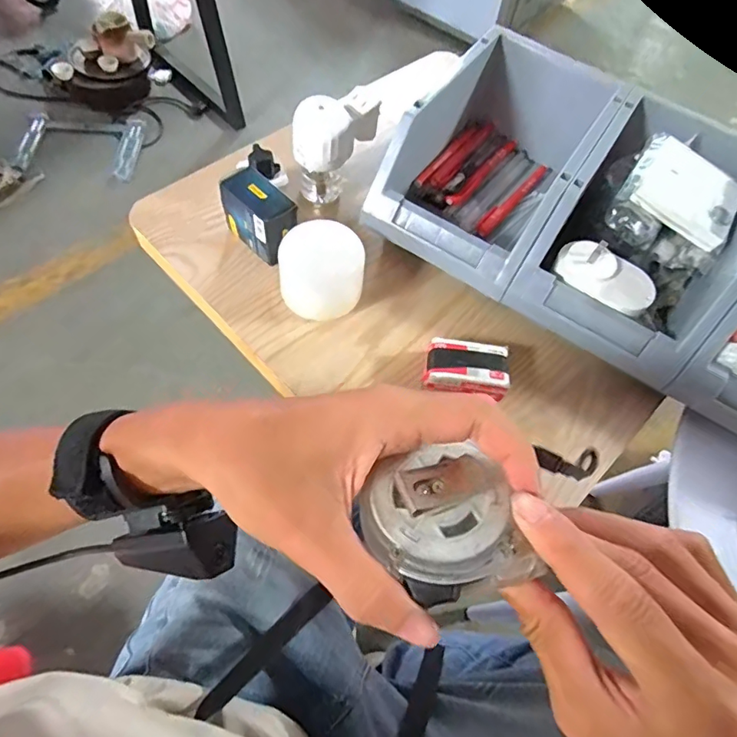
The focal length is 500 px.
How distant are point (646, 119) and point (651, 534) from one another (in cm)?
45.8

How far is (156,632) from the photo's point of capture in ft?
1.71

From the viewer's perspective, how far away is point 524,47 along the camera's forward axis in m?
0.52

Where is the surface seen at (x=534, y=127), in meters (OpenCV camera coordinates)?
(0.189, -0.273, 0.572)

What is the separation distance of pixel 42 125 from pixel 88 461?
70.96 inches

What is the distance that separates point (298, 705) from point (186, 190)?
54.3cm

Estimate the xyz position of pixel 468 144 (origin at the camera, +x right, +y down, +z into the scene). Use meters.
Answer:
(0.112, -0.250, 0.563)

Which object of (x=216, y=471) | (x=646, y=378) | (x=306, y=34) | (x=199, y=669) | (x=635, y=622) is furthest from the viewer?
(x=306, y=34)

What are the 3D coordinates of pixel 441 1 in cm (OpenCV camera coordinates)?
(27.0, -134.9, 185.3)

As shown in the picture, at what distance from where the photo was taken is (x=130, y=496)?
0.24 meters

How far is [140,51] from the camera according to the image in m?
1.57

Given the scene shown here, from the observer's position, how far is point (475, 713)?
1.674 feet

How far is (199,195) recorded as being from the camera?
0.53 metres

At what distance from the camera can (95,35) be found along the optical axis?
1.50 meters

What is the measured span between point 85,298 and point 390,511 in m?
1.44

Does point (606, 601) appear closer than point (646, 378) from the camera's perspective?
Yes

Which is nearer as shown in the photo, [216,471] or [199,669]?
[216,471]

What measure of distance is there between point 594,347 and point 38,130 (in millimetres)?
1799

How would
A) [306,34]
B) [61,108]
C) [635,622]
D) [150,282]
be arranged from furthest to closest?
[306,34], [61,108], [150,282], [635,622]

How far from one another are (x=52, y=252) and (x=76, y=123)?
0.45 metres

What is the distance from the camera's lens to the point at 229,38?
1.77 meters

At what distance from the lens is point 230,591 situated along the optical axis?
523 mm
